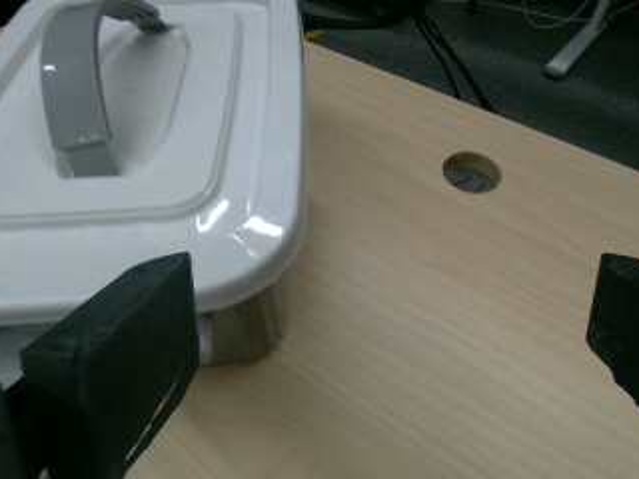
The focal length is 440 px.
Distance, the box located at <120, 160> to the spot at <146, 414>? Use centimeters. Roughly 15.4 cm.
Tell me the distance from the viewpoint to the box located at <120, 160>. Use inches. 7.7 in from the camera.
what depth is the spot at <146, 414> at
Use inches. It's 2.7 in away.
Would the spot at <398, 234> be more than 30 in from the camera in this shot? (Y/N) N
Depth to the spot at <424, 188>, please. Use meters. About 0.353 m from the camera.
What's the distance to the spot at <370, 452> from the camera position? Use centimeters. The spot at <370, 452> sits about 24.1 cm away.
